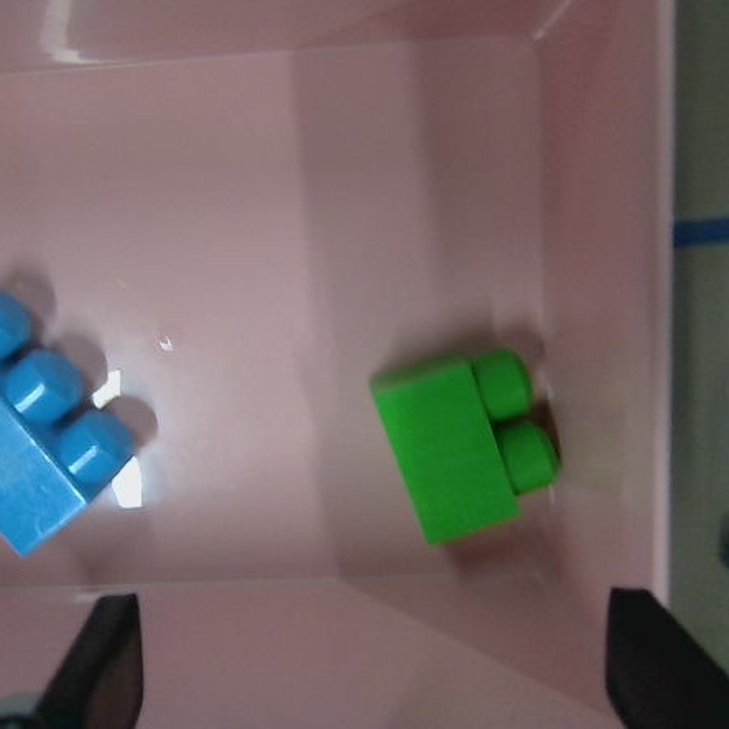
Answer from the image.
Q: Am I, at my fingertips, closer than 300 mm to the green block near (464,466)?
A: Yes.
